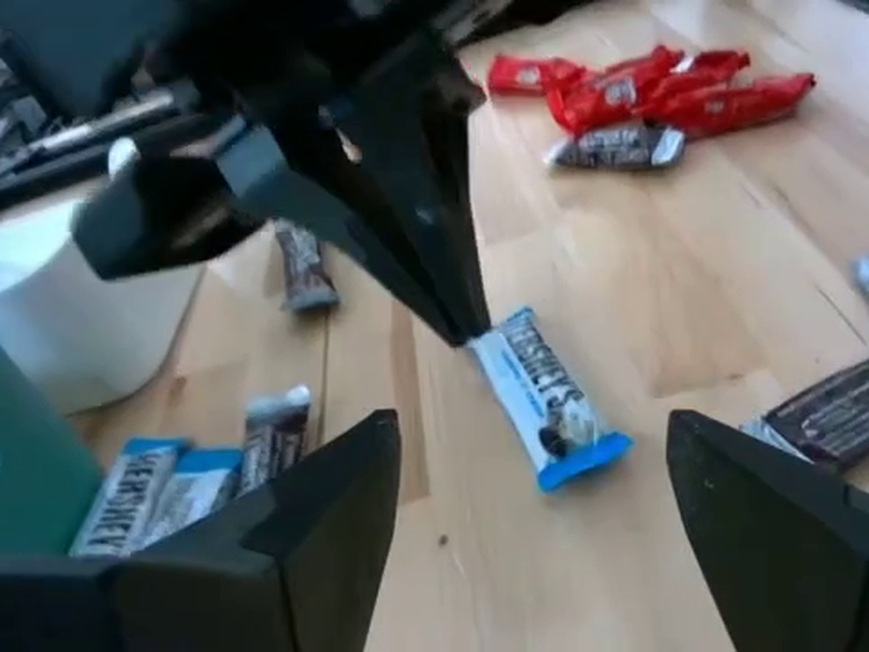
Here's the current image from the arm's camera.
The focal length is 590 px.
Q1. Which way, right or left, would I slide the gripper in a photo edit to move it away from the red candy bar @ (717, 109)? Format: JSON
A1. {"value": "left"}

Q2. To grab the red candy bar, should the operator jog the gripper to the left or right, as seen in the camera image? Format: JSON
A2. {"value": "right"}

